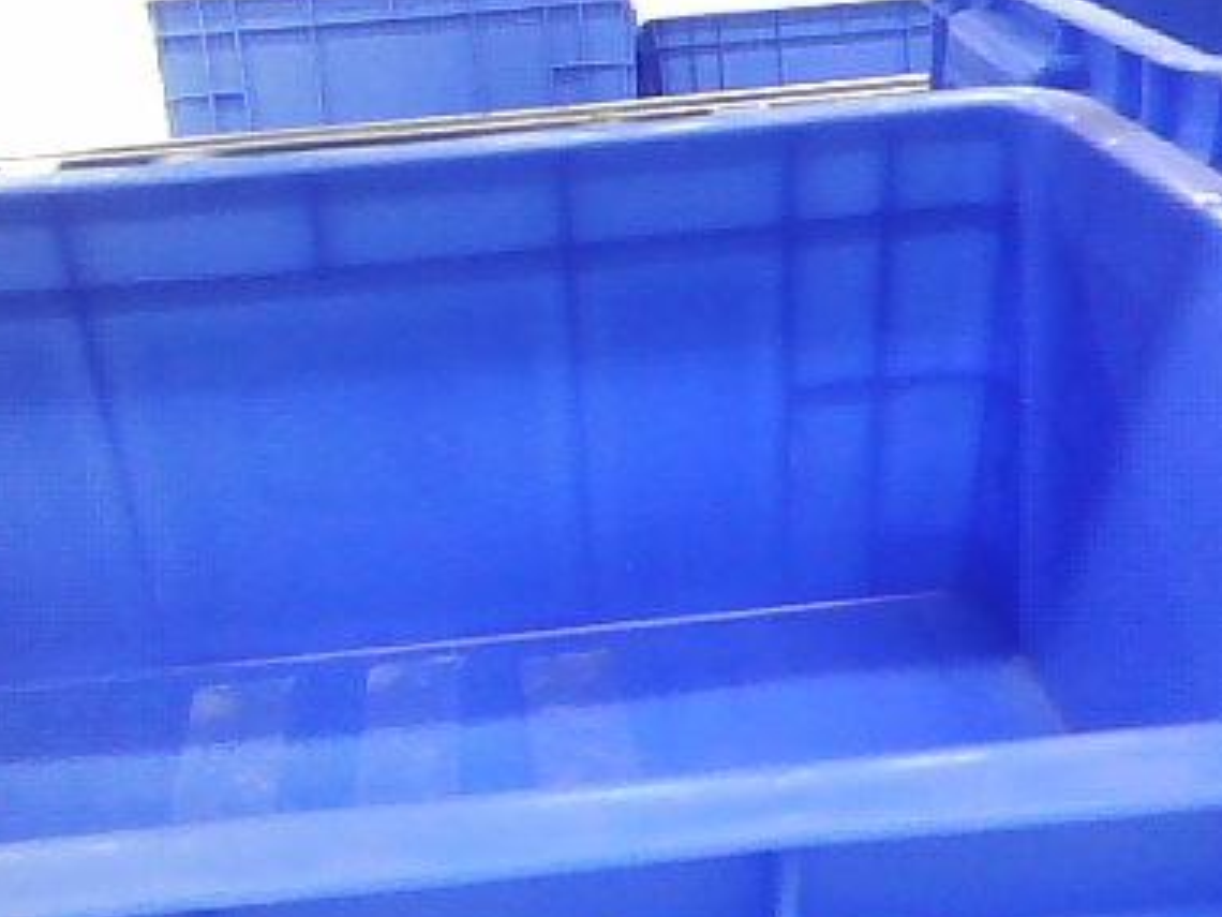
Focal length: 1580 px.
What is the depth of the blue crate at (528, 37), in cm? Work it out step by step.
Actual size ≈ 41.4 cm
Edges: (162, 68), (630, 31)
Apparent size = √((630 - 162)² + (68 - 31)²) = 469 px
Distance from the camera = focal length × actual size / apparent size = 1580 × 41.4 / 469 = 139.5 cm
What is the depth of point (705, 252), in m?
0.455
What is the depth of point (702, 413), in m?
0.481
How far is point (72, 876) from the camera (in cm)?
17.3
